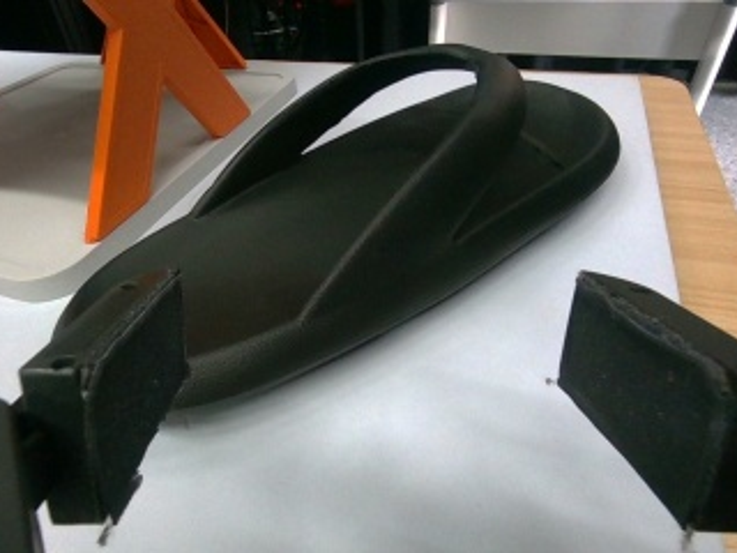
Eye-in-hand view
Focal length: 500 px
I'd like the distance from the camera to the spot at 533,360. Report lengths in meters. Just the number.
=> 0.176
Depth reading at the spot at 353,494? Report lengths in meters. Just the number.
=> 0.140
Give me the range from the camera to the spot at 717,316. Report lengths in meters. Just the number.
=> 0.215
